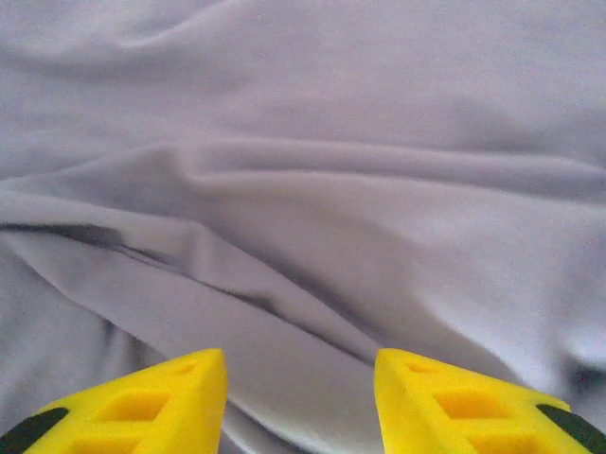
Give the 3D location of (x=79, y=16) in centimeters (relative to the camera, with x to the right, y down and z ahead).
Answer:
(-8.3, -8.1, 14.0)

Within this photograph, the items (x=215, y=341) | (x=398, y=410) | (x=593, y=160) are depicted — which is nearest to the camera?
(x=398, y=410)

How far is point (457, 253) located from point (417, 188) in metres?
0.029

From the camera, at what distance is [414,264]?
5.47 inches

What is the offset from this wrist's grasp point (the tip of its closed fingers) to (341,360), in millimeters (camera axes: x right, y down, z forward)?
(15, 12, 39)

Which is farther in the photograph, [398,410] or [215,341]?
[215,341]

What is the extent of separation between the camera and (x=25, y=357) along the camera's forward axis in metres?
0.134

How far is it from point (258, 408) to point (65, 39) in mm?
154

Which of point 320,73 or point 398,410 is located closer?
point 398,410

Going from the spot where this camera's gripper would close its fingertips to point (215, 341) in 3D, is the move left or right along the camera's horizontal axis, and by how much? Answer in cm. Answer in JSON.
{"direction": "left", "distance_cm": 3.0}

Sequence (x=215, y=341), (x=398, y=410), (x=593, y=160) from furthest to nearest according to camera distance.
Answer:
1. (x=593, y=160)
2. (x=215, y=341)
3. (x=398, y=410)

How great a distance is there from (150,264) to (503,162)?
0.143 m

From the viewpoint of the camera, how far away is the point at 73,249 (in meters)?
0.136

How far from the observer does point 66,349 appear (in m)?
0.136

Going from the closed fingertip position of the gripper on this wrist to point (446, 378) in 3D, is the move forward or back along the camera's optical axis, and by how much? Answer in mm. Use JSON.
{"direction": "back", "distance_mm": 20}

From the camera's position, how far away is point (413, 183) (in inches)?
5.53

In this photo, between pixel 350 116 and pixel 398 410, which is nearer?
pixel 398 410

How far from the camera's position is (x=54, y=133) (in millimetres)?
138

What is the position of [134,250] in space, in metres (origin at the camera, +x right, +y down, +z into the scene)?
(-0.060, 0.008, 0.138)

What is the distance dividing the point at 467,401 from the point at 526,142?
12.0 centimetres

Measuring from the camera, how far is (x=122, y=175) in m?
0.139

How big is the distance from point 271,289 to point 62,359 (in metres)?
0.081

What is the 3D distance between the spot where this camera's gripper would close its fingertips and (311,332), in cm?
4.2

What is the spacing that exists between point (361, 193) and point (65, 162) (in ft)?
0.365

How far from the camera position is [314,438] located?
129 mm

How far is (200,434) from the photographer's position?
7.1 cm

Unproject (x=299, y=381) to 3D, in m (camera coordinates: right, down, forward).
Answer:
(0.001, 0.054, 0.129)
